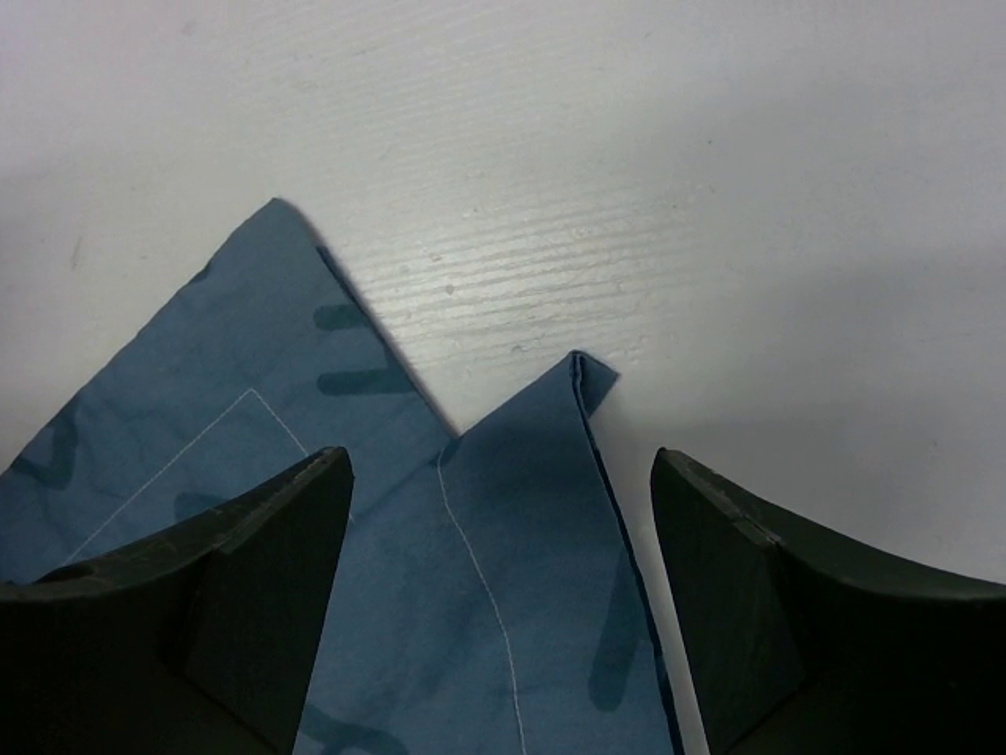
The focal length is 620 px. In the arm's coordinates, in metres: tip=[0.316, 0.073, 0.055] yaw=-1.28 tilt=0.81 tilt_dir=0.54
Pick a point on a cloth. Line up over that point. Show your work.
Cloth: at (491, 625)
Going straight down, the gripper lands at: (532, 434)
Offset right in the picture: about -0.017 m
Offset up in the picture: about -0.066 m
Picture right, in the arm's axes = (cos(yaw), sin(yaw)) = (cos(-1.28), sin(-1.28)) = (0.287, -0.958)
Picture up, in the arm's axes = (-sin(yaw), cos(yaw)) = (0.958, 0.287)
Move = offset right * picture right + offset up * picture up = -0.017 * (0.287, -0.958) + (-0.066) * (0.958, 0.287) = (-0.068, -0.003) m
New position = tip + move = (0.316, 0.073) + (-0.068, -0.003) = (0.248, 0.070) m
Length of the move = sqrt((-0.068)^2 + (-0.003)^2) = 0.068 m
Lined up before the move (within 0.02 m)? 0.068 >= 0.02, so no
